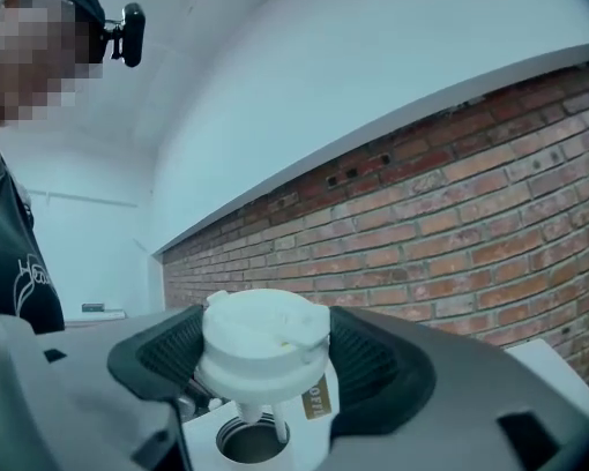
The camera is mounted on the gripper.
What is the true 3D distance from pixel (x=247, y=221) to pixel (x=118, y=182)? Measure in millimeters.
roughly 2338 mm
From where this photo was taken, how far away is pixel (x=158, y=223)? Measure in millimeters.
roughly 1570 mm
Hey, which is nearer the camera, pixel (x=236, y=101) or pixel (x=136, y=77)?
pixel (x=236, y=101)
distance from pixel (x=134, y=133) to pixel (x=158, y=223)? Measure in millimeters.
roughly 1596 mm
